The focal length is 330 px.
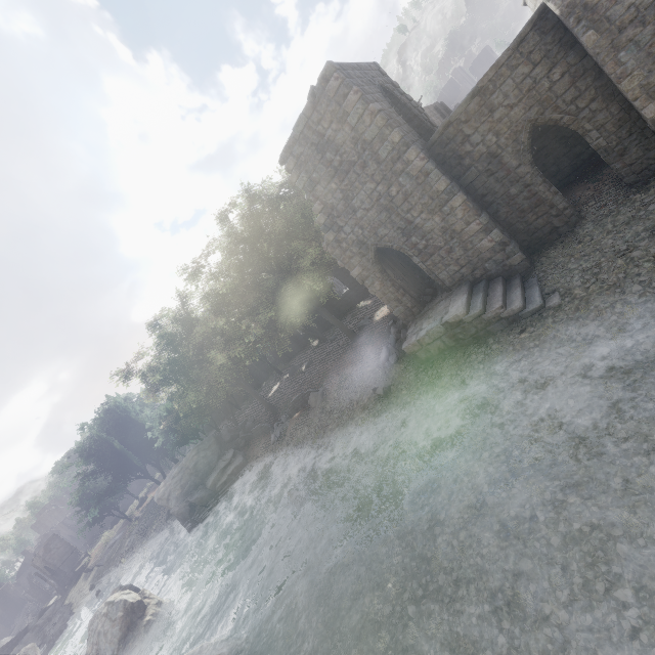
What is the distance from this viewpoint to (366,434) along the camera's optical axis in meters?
15.2

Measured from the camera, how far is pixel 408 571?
30.2 ft

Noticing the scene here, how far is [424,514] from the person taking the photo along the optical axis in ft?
33.3

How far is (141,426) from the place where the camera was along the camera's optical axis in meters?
37.2

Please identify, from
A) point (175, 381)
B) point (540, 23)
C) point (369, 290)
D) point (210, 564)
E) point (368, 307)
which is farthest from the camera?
point (368, 307)

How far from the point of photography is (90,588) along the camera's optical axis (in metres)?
35.7

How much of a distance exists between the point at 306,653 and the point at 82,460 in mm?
34335

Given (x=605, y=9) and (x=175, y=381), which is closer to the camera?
(x=605, y=9)

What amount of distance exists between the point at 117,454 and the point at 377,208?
3758 centimetres

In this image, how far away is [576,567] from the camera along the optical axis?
6434 millimetres

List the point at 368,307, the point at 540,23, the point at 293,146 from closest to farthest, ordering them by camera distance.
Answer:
the point at 540,23 < the point at 293,146 < the point at 368,307

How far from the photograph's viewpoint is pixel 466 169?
12891 mm

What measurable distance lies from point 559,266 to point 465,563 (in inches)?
404

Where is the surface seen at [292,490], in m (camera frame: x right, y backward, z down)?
(-1.78, -16.53, 8.24)

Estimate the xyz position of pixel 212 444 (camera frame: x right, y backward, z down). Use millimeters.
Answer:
(-10410, -29609, 10595)

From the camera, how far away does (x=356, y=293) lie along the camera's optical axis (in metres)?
33.7

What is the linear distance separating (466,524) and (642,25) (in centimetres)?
1379

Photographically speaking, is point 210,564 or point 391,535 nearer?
point 391,535

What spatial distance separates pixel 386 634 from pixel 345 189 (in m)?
15.0

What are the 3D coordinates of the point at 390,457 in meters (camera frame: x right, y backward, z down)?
(2.51, -13.05, 5.20)

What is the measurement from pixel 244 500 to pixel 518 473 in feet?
62.6

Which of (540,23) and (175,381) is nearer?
(540,23)

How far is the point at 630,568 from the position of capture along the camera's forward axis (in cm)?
583
